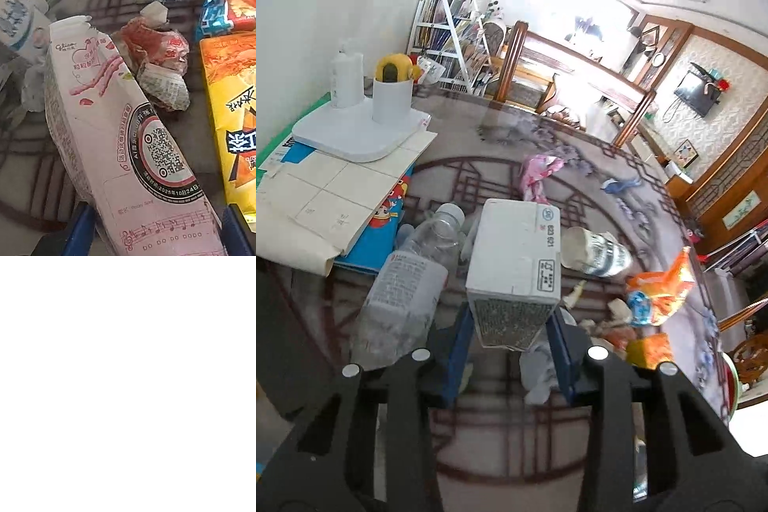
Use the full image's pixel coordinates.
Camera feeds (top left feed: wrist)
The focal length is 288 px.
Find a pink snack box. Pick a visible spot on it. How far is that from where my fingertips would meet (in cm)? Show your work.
Where the fingertips would meet: at (160, 218), depth ≈ 12.9 cm
Pink snack box: at (130, 170), depth ≈ 11.4 cm
Forward = object depth - fingertip depth = 11.4 - 12.9 = -1.5 cm
Right of the fingertips ≈ -1.2 cm
Down from the fingertips ≈ -2.4 cm
Straight-line distance = sqrt(forward^2 + right^2 + down^2) = sqrt((-1.5)^2 + (-1.2)^2 + (-2.4)^2) = 3.1 cm
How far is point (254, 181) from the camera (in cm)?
15.8
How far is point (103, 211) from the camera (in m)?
0.108
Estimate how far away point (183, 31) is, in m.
0.267
